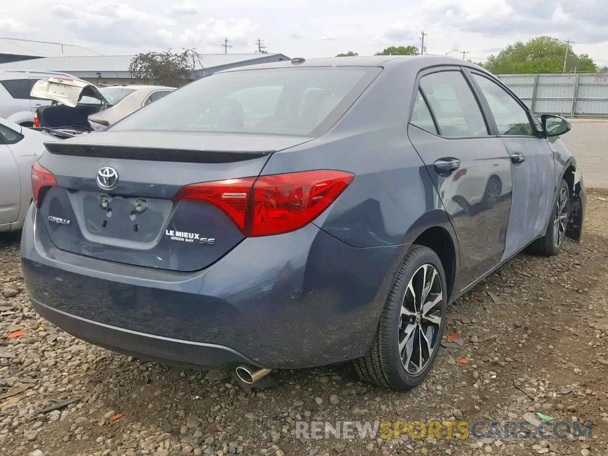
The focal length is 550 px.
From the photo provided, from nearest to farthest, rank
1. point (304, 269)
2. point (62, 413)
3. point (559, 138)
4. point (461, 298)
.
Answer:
1. point (304, 269)
2. point (62, 413)
3. point (461, 298)
4. point (559, 138)

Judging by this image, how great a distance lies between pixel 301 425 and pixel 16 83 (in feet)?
34.1

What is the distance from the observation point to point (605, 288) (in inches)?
166

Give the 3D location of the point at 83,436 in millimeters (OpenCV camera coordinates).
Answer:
(-960, 907, 2383)

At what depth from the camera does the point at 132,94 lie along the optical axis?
27.1 ft

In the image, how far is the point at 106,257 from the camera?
7.21 ft

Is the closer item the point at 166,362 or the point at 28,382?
the point at 166,362

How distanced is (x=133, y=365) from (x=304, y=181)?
1610 mm

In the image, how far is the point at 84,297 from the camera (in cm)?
221

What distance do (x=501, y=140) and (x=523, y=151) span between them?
349mm

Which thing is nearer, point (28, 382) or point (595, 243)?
point (28, 382)

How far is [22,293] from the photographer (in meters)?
3.99

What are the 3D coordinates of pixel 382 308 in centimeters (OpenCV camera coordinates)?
(34, 35, 236)

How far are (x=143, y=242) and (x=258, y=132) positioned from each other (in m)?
0.68

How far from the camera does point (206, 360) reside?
6.82 feet

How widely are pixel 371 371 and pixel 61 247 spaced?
1480mm

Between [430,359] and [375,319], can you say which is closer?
[375,319]

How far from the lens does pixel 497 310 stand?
149 inches

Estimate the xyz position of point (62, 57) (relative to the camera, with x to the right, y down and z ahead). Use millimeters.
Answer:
(-20143, -14162, 45688)

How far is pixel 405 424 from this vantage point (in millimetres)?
2475

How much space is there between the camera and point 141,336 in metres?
2.11

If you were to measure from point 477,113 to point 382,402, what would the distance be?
6.08 feet

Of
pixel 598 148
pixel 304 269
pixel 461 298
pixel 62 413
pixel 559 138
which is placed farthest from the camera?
pixel 598 148
